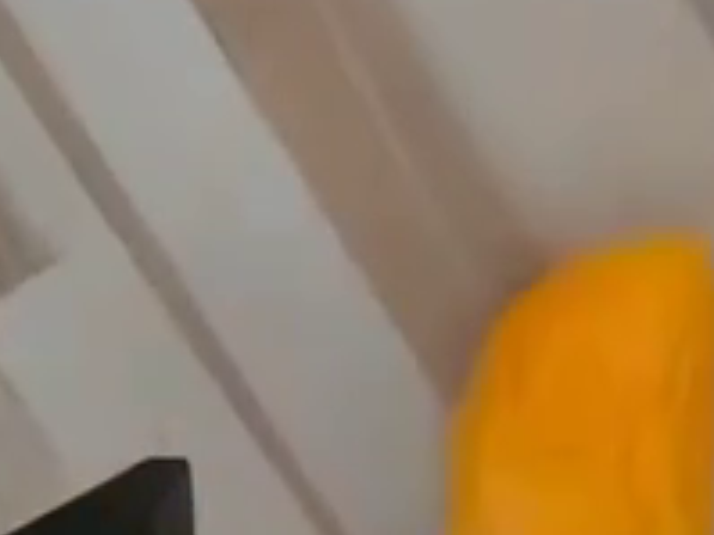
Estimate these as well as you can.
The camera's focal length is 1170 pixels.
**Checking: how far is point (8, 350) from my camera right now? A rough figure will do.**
about 11 inches

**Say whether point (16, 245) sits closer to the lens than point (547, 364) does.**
nope

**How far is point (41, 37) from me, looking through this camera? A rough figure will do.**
about 10 inches

